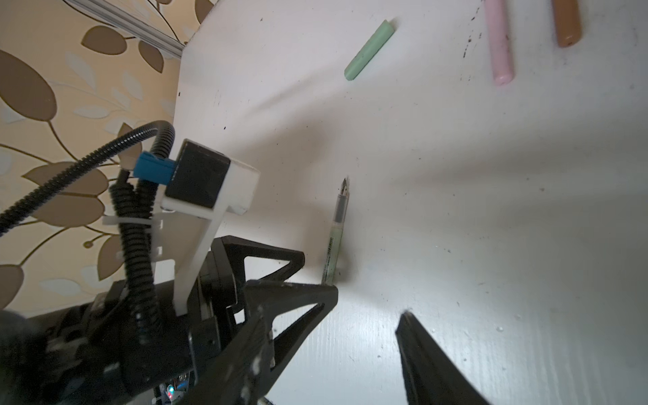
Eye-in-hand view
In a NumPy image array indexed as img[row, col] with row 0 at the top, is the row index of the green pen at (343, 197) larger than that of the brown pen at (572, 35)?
Yes
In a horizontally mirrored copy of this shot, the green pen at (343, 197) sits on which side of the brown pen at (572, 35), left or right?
Right
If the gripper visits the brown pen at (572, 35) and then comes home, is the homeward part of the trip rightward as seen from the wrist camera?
No
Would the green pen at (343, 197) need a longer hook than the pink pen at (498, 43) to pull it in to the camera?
Yes
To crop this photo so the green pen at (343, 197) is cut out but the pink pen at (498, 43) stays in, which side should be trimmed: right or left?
Left
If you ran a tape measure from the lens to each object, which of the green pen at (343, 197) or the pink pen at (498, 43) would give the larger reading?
The green pen
